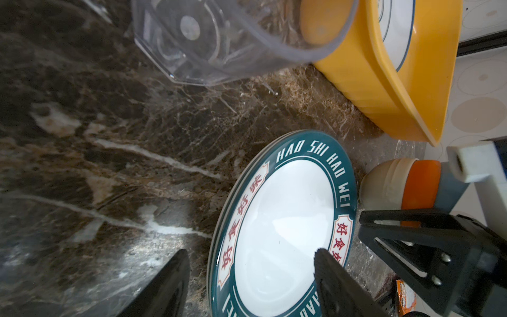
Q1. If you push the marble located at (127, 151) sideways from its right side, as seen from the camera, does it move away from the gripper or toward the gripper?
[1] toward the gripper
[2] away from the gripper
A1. 2

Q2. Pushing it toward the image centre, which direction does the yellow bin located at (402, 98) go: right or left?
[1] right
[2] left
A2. 2

